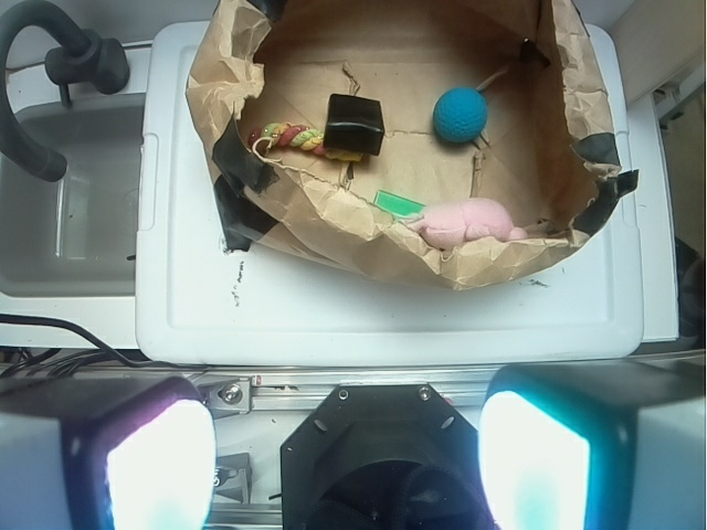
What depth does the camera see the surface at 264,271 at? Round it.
Approximately 11 in.
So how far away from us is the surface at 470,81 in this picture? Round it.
11 in from the camera.
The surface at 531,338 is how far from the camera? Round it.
Roughly 11 in.
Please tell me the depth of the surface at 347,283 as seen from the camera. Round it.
11 in.
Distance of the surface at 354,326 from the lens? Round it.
11 in or so.
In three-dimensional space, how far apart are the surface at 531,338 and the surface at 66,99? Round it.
About 17 in, straight-line.
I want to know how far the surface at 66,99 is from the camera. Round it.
Approximately 12 in.
